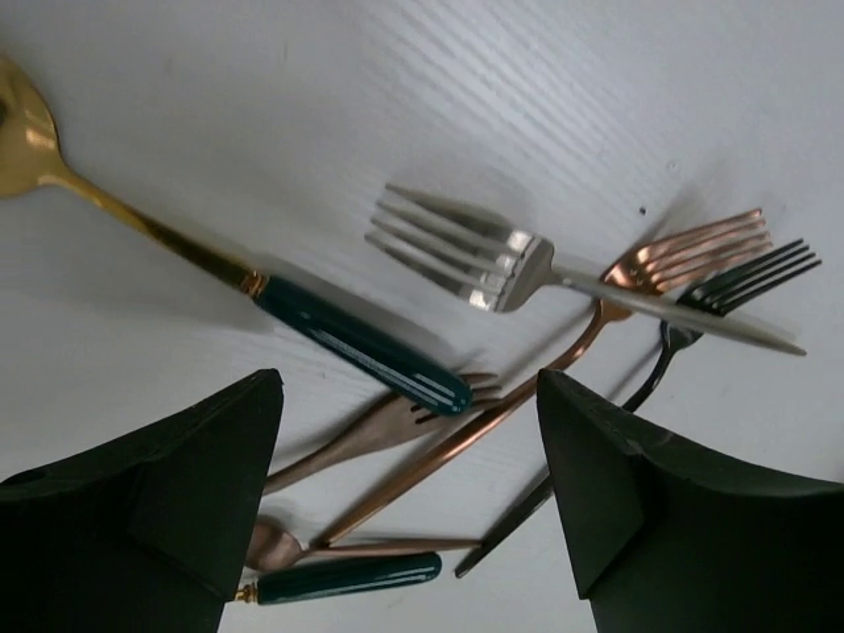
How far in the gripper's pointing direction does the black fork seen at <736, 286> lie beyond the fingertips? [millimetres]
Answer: Around 59 millimetres forward.
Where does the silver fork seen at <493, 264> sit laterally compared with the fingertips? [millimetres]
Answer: It's 27 millimetres right.
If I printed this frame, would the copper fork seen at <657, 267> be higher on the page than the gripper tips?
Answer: Yes.
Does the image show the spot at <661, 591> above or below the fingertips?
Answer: The spot at <661, 591> appears below the fingertips in the image.
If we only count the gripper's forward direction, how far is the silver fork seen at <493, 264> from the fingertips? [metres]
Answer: Approx. 0.032 metres.
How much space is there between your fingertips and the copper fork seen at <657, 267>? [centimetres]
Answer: The fingertips are 10.6 centimetres from the copper fork seen at <657, 267>.
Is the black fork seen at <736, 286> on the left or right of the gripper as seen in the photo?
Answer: From what I can see, right.
